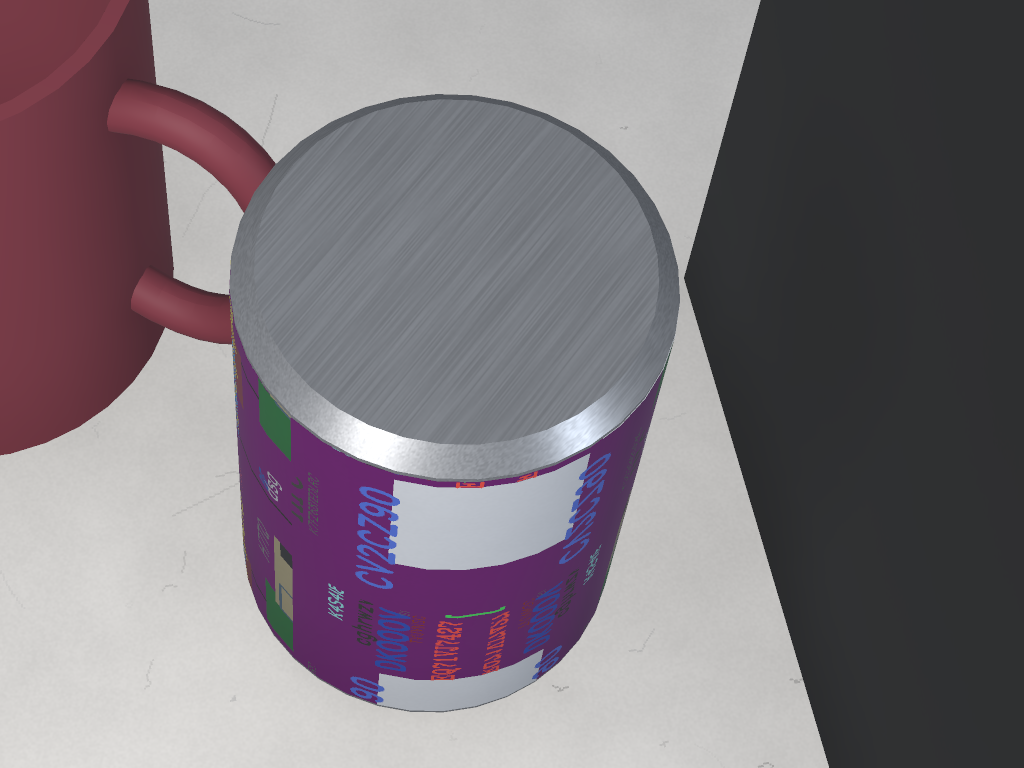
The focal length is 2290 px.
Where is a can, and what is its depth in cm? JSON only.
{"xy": [443, 392], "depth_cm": 36.0}
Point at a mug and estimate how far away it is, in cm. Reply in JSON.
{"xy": [95, 210], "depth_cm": 41.9}
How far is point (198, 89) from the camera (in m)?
0.519
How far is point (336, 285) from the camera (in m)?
0.368
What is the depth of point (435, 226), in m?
0.375
